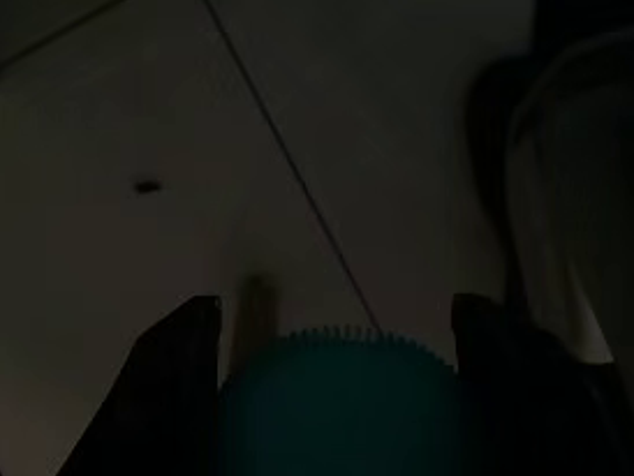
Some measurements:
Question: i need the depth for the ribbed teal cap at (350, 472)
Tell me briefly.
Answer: Looks like 0.085 metres.

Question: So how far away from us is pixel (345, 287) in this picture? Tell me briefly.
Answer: Approximately 0.624 metres.

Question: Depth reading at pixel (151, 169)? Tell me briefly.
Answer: Roughly 0.601 metres.

